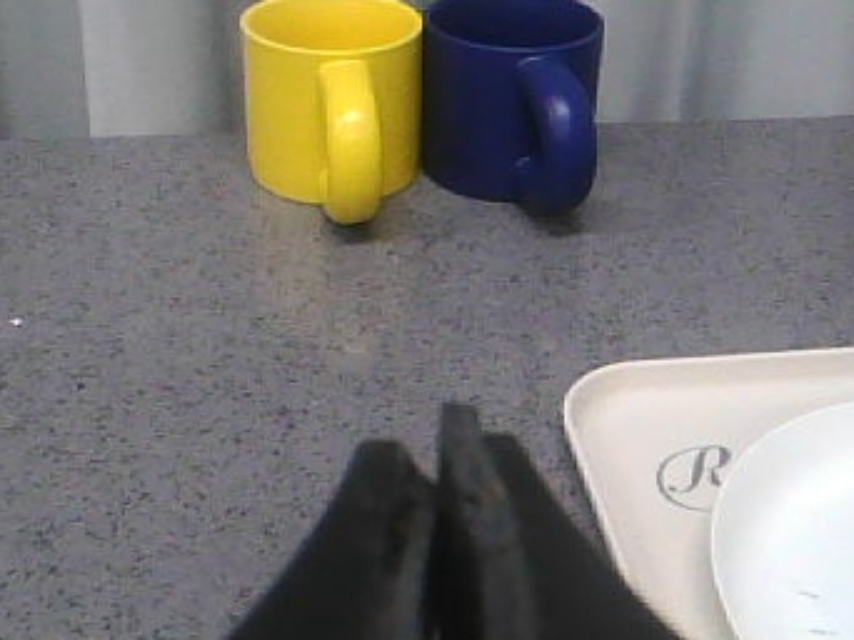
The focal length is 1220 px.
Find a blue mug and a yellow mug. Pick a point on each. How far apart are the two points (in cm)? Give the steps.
Blue mug: pixel (510, 56), depth ≈ 56.7 cm
Yellow mug: pixel (333, 56), depth ≈ 56.1 cm
Gap in the image plane ≈ 8.2 cm
Depth gap = 56.7 − 56.1 = 0.6 cm
Straight-line distance = √(gap in the image plane² + depth gap²) = √(8.2² + 0.6²) = 8.2 cm
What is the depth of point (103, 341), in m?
0.49
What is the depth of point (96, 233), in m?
0.57
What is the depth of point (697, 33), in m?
0.69
